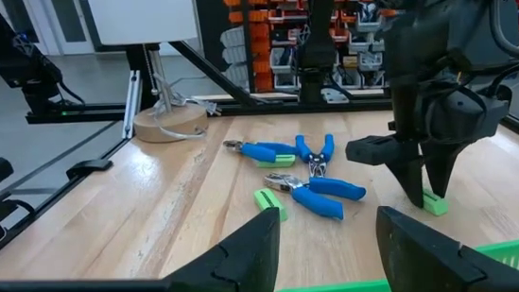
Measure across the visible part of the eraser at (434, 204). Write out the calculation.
Actual span ≈ 3.0 cm
Edges: (423, 197), (446, 211)
Apparent span = sqrt((446 - 423)^2 + (211 - 197)^2) = 27 px
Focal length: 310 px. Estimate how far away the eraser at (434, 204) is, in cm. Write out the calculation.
Depth = focal length * actual span / apparent span = 310 * 3.0 / 27 = 34.4 cm
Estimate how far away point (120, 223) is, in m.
0.354
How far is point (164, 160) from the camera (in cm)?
49.5
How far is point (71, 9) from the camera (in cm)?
446.8
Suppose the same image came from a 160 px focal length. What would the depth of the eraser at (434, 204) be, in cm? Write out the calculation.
Depth = focal length * actual span / apparent span = 160 * 3.0 / 27 = 17.8 cm
